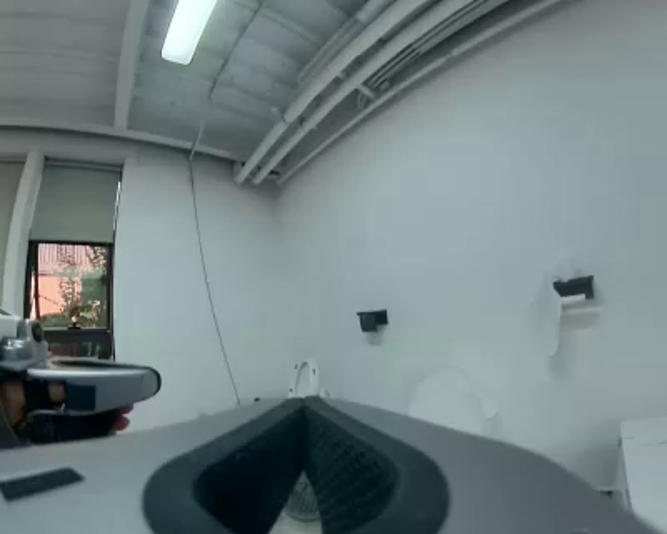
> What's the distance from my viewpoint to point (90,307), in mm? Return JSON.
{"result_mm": 1484}
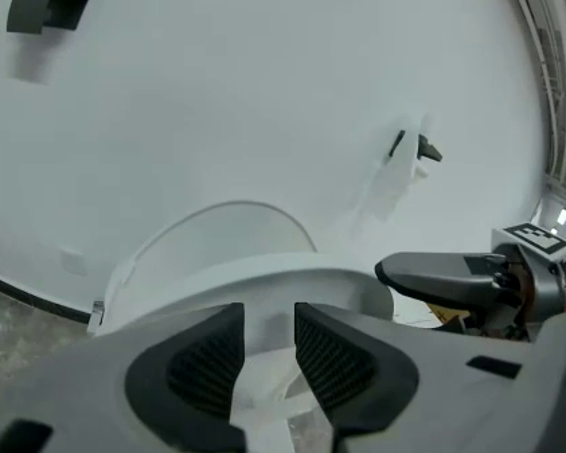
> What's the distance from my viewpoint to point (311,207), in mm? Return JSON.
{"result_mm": 646}
